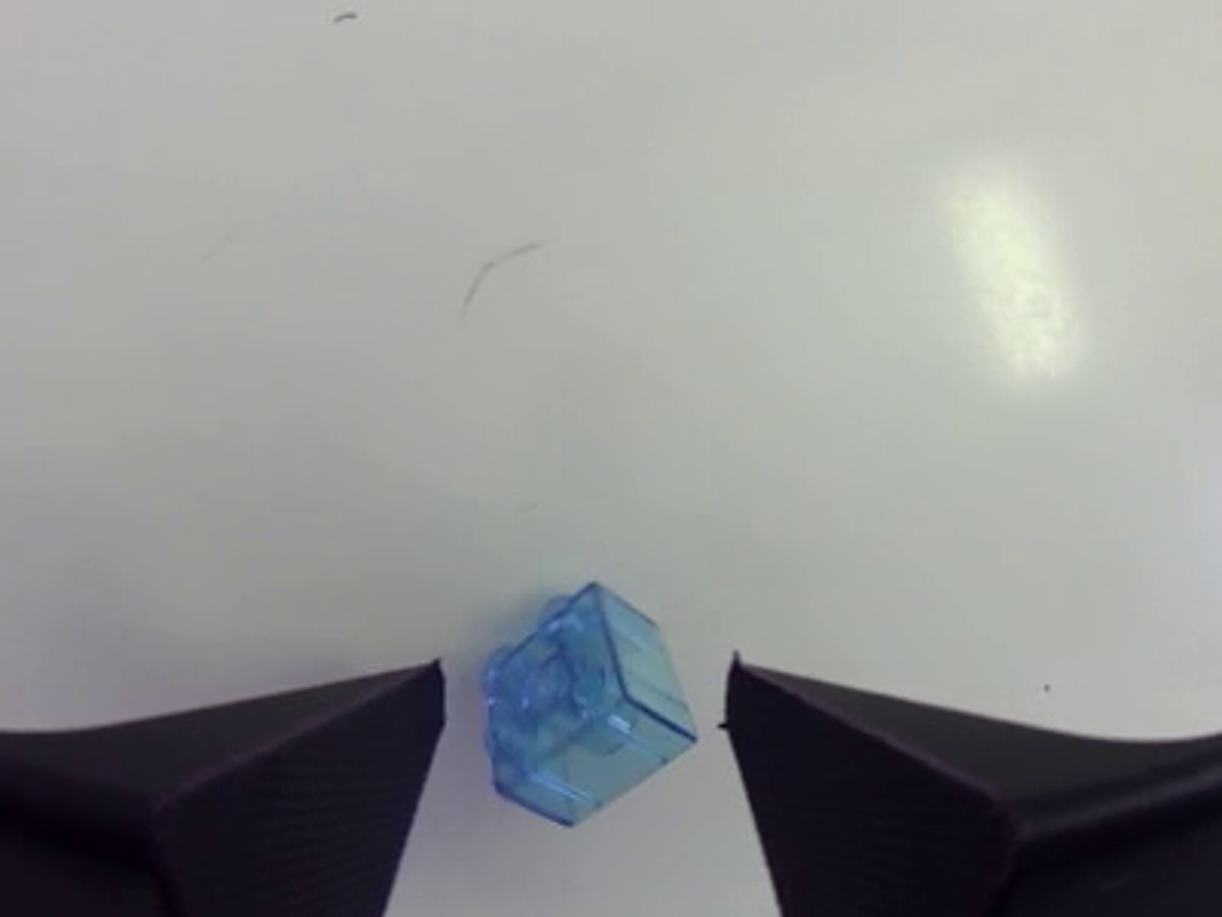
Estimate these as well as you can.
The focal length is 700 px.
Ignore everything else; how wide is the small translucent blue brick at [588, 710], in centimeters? About 4.1 cm across.
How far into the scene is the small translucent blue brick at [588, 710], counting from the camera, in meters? Roughly 0.121 m from the viewpoint.
